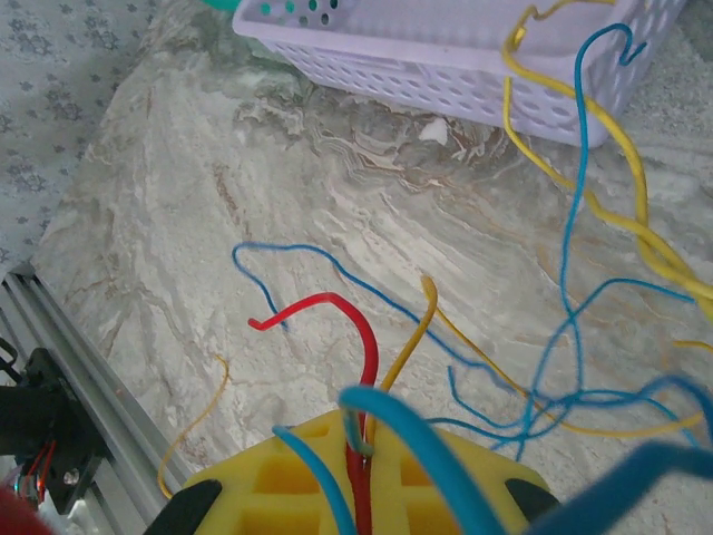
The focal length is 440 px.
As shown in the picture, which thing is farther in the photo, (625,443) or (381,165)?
(381,165)

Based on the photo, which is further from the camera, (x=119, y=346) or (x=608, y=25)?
(x=119, y=346)

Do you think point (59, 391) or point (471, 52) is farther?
point (59, 391)

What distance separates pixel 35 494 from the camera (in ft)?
1.336

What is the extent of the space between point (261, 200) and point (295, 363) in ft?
0.470

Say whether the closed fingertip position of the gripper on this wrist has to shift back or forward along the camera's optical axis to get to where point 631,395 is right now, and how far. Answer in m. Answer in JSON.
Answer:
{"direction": "forward", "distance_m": 0.094}

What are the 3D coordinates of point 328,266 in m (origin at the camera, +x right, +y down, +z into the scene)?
(-0.021, -0.001, 0.301)

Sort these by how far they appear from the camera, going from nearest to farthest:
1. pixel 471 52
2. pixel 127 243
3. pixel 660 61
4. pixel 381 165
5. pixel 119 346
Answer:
1. pixel 471 52
2. pixel 660 61
3. pixel 381 165
4. pixel 119 346
5. pixel 127 243

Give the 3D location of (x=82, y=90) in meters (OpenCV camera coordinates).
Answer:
(-0.397, -0.256, 0.621)

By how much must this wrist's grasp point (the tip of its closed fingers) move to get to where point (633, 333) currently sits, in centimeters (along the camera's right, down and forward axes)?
(12.2, -0.6, 10.0)

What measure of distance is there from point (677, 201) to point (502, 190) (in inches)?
3.23

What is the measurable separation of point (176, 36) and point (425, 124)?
418 mm

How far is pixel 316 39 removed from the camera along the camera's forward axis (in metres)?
0.246

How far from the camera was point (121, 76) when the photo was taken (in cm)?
64.9

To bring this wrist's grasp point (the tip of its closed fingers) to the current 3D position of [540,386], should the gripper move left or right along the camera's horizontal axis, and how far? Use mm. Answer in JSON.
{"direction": "right", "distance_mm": 87}

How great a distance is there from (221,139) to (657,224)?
1.194 ft

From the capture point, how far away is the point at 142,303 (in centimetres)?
41.5

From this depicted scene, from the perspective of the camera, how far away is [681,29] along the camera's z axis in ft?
0.715

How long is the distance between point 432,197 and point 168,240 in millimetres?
275

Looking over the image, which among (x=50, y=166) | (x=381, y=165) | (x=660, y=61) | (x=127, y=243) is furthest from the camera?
(x=50, y=166)

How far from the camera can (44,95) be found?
0.592m

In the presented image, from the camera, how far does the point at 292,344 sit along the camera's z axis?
29.9 centimetres

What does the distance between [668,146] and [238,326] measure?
291 millimetres

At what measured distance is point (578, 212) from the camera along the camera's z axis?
0.723 feet

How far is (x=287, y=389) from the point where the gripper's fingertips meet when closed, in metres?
0.208

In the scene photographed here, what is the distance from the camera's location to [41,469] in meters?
0.404

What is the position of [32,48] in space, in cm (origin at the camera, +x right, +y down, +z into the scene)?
(-42.7, -28.9, 56.7)
